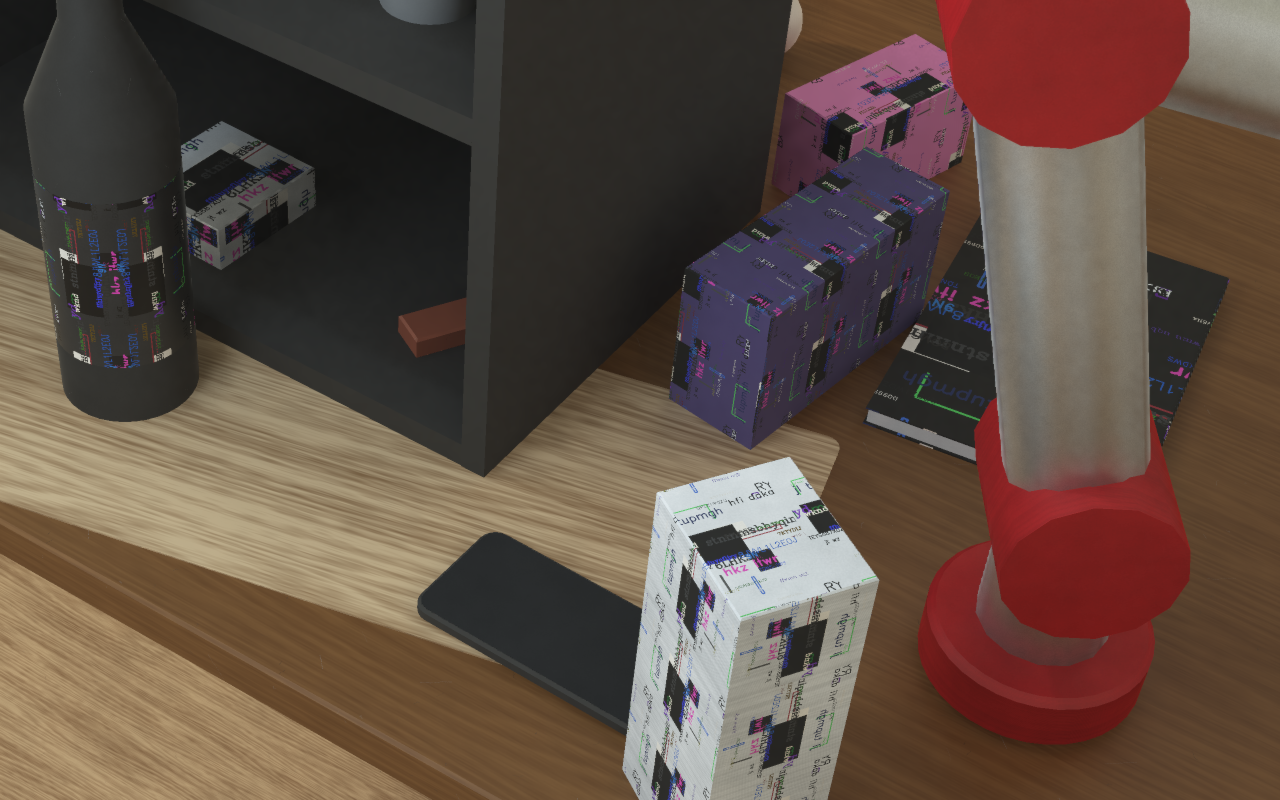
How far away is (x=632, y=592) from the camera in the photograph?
3.493 ft

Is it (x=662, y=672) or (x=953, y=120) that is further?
(x=953, y=120)

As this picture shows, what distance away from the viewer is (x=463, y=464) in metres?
1.12

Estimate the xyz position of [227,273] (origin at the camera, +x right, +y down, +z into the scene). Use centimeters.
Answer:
(-24.6, -7.5, 120.8)

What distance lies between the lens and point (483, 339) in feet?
3.46

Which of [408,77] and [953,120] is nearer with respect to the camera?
[408,77]

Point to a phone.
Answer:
(541, 624)

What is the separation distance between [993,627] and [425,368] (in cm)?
35.9

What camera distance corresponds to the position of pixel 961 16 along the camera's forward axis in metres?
0.74

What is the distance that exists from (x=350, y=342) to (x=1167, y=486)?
47.5 cm

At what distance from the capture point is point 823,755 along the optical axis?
897 mm

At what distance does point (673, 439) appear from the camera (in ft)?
3.79

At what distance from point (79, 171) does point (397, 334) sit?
0.23 m

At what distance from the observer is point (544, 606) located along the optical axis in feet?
3.42

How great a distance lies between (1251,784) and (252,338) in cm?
59.5

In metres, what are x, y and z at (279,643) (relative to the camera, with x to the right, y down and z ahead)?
(-0.181, 0.122, 1.020)

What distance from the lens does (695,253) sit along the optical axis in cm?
125.6

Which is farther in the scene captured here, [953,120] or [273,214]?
[953,120]
